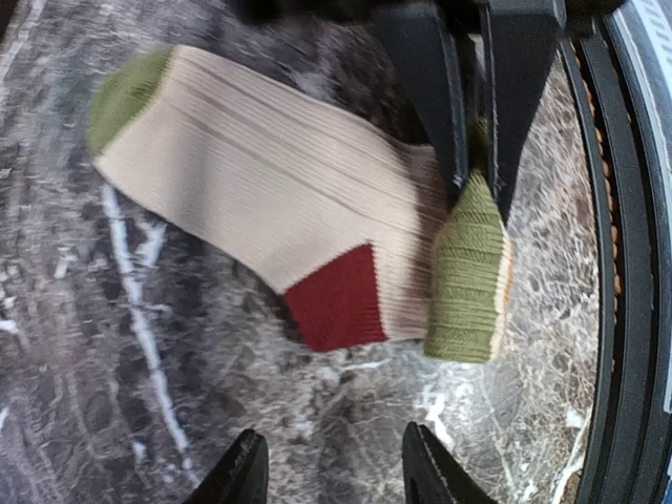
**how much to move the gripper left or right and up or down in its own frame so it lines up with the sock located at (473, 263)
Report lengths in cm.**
4.1cm to the right / 4.2cm up.

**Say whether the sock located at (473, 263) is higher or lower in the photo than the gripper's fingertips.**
Higher.

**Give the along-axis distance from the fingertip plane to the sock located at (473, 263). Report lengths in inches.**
1.2in.

